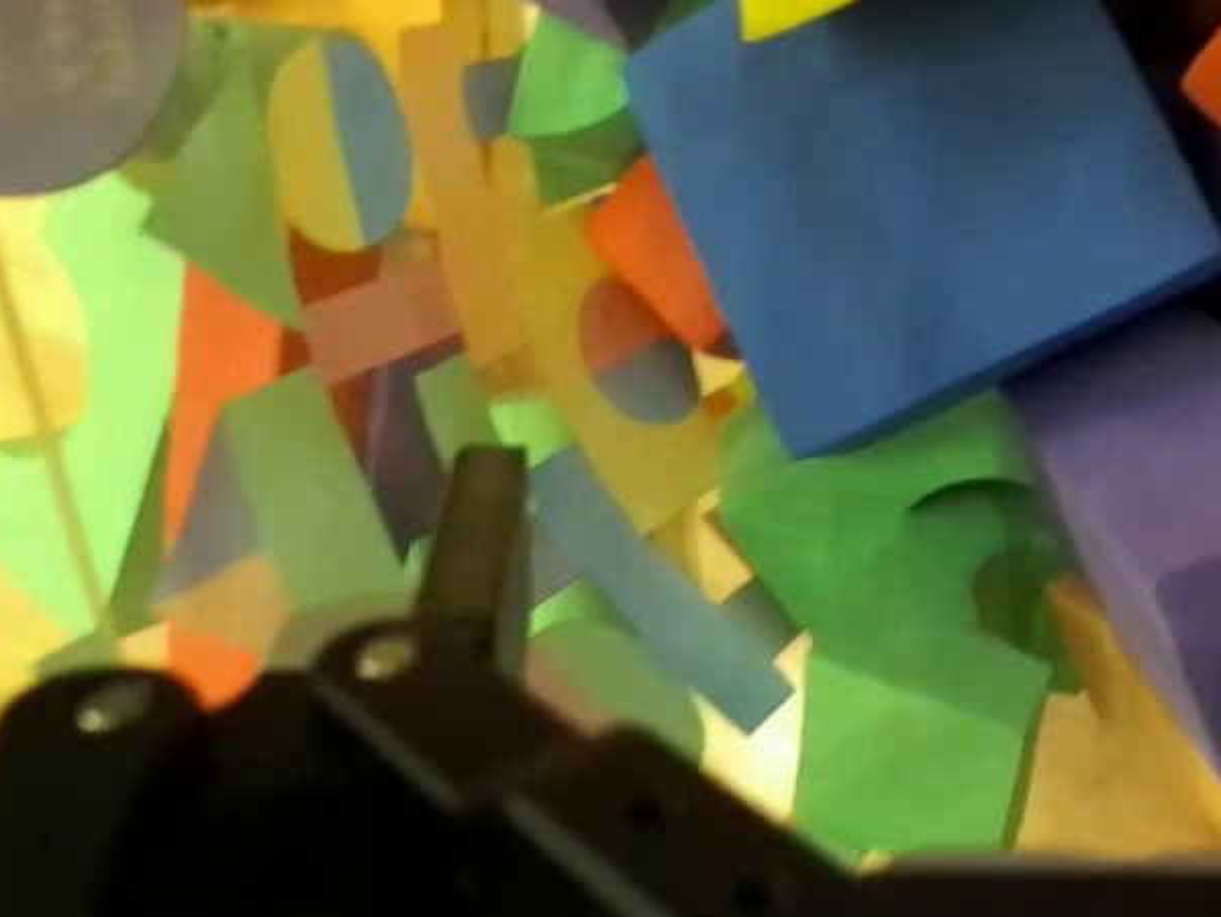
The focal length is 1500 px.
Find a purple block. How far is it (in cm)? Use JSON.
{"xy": [1197, 452], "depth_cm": 21.5}
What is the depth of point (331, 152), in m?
0.268
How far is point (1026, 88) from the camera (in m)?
0.230
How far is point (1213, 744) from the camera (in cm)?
20.6
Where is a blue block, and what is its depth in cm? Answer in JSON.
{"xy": [942, 213], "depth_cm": 23.3}
